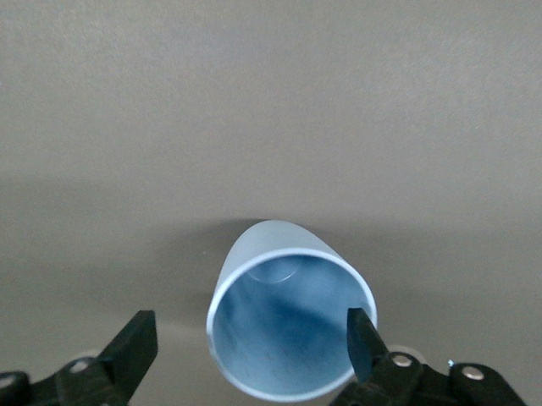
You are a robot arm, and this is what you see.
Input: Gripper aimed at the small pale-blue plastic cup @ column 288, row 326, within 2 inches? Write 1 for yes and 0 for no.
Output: 1
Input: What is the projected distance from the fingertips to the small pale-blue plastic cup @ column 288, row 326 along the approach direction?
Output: roughly 1.6 inches
